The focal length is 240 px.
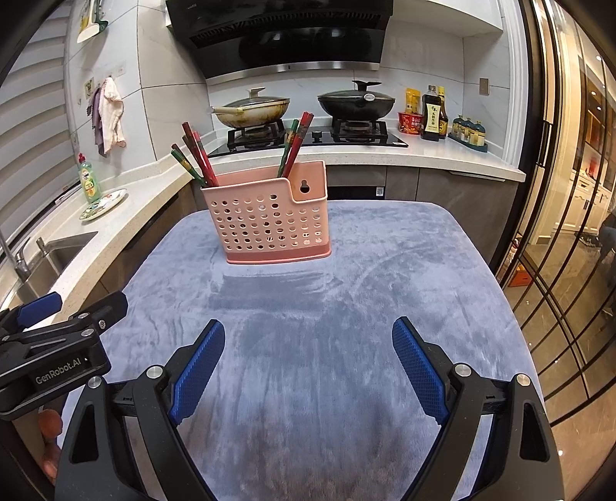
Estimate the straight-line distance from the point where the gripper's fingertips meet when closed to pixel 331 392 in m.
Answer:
0.141

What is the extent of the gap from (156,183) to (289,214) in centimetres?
60.2

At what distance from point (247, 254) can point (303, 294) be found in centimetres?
12.5

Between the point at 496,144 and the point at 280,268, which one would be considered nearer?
the point at 280,268

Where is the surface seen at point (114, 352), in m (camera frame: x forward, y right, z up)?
(0.258, -0.307, -0.146)

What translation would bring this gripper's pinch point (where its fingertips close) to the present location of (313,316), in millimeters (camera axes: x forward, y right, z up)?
(174, 4, -38)

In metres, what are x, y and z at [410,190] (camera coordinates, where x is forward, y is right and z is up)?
(0.763, 0.355, 0.242)

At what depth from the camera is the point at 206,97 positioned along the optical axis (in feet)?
3.254

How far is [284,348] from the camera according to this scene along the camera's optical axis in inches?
10.64

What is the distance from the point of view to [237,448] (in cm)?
17.6

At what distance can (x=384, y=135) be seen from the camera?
0.830 metres

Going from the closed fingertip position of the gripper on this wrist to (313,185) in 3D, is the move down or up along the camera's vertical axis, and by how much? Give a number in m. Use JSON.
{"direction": "up", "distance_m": 0.151}

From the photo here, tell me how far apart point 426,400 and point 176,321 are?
1.128 feet

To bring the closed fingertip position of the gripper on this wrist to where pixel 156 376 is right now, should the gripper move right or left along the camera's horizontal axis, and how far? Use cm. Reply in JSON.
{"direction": "left", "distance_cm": 5.9}

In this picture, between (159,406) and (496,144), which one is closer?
(159,406)

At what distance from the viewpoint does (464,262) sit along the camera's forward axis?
0.353 m

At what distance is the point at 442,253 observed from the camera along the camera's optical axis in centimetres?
37.6

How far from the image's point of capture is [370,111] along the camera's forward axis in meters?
0.762

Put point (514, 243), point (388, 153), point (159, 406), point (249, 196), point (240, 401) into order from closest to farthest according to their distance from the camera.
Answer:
point (159, 406) → point (240, 401) → point (249, 196) → point (388, 153) → point (514, 243)

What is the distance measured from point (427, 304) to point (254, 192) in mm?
285

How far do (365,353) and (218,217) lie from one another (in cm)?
28.7

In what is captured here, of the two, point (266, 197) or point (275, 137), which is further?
point (275, 137)

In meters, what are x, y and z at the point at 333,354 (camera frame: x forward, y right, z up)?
(0.258, 0.027, -0.109)

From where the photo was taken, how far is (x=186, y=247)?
456 mm

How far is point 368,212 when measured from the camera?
0.498 metres

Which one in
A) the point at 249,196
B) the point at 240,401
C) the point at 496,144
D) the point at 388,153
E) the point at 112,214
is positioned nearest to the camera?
the point at 240,401

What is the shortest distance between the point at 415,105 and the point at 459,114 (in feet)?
1.060
